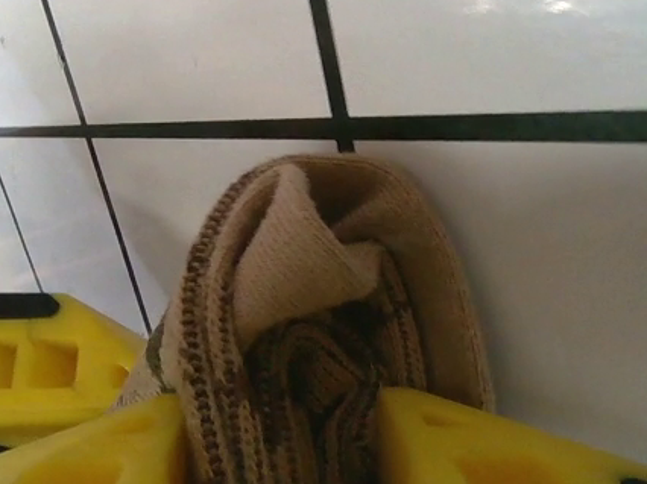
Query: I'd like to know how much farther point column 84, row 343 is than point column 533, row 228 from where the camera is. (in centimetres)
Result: 4.0 cm.
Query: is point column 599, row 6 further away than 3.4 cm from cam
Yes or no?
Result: Yes.
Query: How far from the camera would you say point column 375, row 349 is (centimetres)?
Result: 9.5 cm.
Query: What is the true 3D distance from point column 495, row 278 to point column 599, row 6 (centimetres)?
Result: 4.1 cm.
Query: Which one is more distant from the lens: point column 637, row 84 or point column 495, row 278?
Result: Point column 495, row 278.
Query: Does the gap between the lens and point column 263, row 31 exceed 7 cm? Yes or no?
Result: Yes.
